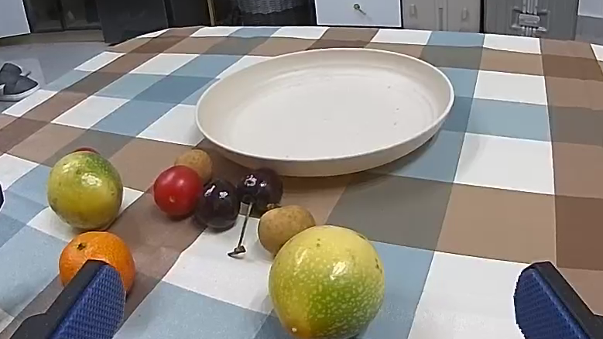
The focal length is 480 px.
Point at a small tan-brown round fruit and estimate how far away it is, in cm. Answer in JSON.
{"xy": [282, 222], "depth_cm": 23.2}
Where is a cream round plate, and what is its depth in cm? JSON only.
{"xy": [316, 111], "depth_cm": 38.2}
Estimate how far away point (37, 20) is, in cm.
257.9
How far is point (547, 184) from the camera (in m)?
0.273
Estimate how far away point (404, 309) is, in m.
0.205
